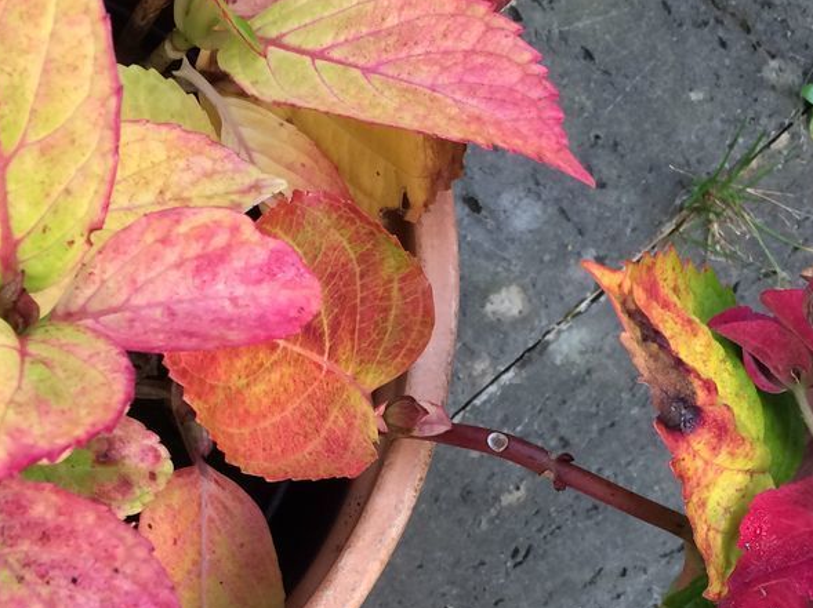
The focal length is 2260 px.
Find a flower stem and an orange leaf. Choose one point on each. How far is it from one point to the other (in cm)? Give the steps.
Flower stem: pixel (565, 476), depth ≈ 65.3 cm
Orange leaf: pixel (319, 360), depth ≈ 64.2 cm
Gap across the image ≈ 7.8 cm
Depth gap = 65.3 - 64.2 = 1.1 cm
Distance = √(gap across the image² + depth gap²) = √(7.8² + 1.1²) = 7.9 cm
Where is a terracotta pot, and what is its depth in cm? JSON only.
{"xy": [363, 506], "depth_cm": 69.5}
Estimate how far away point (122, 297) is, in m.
0.51
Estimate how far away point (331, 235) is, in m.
0.62
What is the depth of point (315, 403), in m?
0.65
